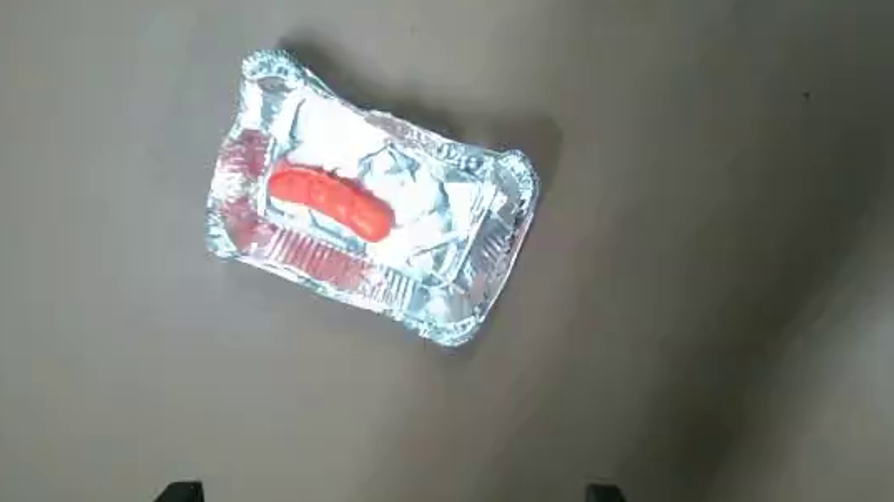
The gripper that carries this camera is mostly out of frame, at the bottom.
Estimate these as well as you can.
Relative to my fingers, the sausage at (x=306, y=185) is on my left.
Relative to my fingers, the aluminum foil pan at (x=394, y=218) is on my left.
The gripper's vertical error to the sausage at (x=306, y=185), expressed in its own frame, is 8.3 cm up.
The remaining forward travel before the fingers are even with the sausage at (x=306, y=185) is 35.0 cm.
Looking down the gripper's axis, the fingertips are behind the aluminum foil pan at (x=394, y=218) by 36.1 cm.
